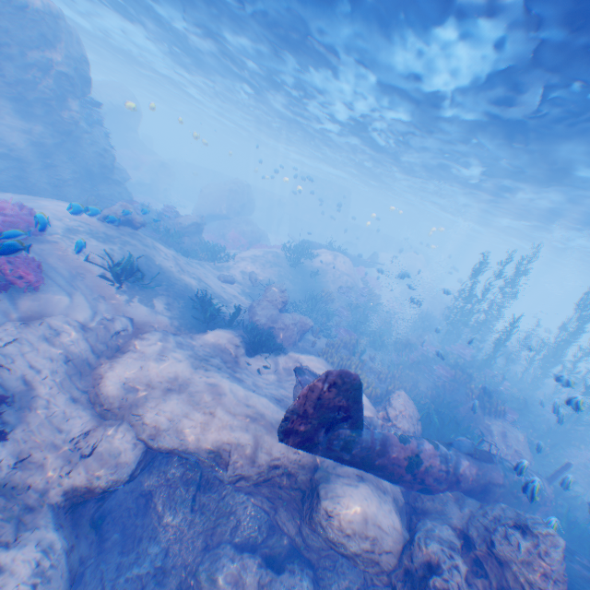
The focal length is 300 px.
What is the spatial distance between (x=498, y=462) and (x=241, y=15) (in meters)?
20.2

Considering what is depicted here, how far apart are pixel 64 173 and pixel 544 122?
76.1ft

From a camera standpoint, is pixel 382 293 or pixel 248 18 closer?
pixel 248 18

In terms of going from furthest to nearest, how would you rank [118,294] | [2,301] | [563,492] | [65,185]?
[65,185]
[563,492]
[118,294]
[2,301]

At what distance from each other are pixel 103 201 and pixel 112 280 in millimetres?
11059

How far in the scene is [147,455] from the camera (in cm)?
696

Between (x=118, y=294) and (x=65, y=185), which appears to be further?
(x=65, y=185)

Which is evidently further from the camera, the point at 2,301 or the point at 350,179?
the point at 350,179

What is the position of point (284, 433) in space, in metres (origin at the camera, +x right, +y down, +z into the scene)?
(-0.20, 2.61, 5.54)

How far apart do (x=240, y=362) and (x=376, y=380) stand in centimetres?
700

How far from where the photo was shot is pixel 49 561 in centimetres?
514

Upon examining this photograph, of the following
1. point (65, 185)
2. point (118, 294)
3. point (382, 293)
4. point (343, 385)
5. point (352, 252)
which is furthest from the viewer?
point (352, 252)

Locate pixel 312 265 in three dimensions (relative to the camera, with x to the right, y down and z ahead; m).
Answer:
(1.31, -2.23, 22.61)

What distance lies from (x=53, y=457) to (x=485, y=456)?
1120 cm

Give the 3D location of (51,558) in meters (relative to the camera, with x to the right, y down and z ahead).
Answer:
(-4.28, 4.62, 5.18)

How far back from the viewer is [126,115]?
104 ft

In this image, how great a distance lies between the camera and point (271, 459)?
23.7 ft

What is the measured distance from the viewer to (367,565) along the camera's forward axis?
6.11m

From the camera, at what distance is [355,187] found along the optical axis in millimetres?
57469

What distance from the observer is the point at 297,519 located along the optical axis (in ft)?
25.5

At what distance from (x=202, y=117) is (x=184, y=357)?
5241 centimetres

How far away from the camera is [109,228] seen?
12.7 meters

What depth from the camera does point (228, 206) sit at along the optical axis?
28.8 metres
